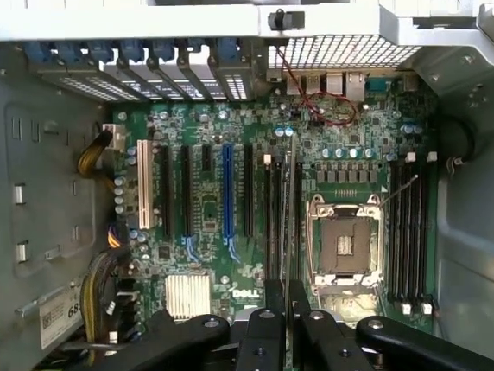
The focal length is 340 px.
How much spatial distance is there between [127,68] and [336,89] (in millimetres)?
175

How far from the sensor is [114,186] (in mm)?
342

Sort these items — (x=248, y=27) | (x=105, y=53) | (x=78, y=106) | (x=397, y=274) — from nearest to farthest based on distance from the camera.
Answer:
(x=248, y=27) → (x=105, y=53) → (x=78, y=106) → (x=397, y=274)

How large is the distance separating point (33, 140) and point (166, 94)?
116 mm

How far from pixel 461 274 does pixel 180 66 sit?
0.288m

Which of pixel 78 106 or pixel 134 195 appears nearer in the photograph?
pixel 78 106

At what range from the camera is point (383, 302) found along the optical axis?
0.335 meters

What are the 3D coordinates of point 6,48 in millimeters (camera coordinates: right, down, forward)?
(-147, -83, 212)

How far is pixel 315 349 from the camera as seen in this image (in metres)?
0.090

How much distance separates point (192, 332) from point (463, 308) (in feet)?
0.934

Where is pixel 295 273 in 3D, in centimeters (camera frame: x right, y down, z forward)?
(4.9, 8.8, 33.8)

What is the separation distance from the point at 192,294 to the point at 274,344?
0.269 metres

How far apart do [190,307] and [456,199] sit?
0.275m

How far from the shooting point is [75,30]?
0.613 ft

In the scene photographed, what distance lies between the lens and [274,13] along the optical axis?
0.600 feet

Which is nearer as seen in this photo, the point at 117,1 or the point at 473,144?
the point at 473,144

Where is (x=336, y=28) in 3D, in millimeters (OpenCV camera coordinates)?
(48, -84, 181)

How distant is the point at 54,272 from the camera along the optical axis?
0.261 m

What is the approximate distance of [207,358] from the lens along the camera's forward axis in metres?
0.098

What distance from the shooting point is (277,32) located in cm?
18.4

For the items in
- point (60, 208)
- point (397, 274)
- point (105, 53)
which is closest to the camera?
point (105, 53)

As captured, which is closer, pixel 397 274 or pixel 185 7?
pixel 185 7

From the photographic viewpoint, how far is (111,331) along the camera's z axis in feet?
0.999
